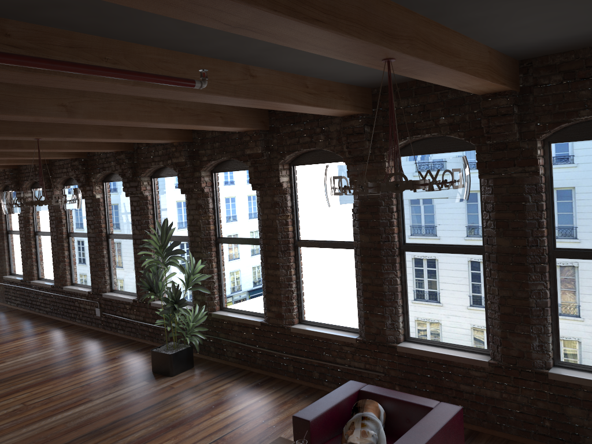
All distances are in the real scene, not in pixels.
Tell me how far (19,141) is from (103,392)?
136 inches

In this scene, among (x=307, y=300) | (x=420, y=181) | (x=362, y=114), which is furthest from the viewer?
(x=307, y=300)

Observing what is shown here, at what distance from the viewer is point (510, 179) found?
4546 mm

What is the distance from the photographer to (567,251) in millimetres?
4434

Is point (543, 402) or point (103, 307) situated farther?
point (103, 307)

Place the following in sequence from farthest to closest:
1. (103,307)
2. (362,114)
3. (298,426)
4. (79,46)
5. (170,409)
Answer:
(103,307), (170,409), (362,114), (298,426), (79,46)

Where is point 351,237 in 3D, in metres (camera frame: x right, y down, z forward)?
(0.64, 0.45, 5.90)

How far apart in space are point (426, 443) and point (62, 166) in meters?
8.43

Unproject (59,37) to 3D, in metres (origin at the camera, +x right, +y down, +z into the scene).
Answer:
(-1.30, -0.89, 2.82)

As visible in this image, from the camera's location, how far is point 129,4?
1.79m

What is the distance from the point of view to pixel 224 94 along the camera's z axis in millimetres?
3743

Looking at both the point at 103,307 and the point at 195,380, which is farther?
the point at 103,307

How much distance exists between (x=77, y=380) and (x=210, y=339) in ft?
5.96

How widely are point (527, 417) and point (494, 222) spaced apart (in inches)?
69.3

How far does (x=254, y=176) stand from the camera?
6.51m

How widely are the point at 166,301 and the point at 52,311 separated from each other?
506 centimetres

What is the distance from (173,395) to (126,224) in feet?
11.8

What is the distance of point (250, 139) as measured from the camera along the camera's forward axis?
6.25m

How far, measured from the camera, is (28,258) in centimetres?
1107

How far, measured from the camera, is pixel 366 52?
2.68 m

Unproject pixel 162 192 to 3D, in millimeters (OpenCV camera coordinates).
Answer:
(-2119, -88, 8142)

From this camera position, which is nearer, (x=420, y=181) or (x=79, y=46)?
(x=420, y=181)

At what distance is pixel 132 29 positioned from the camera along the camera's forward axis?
9.53ft
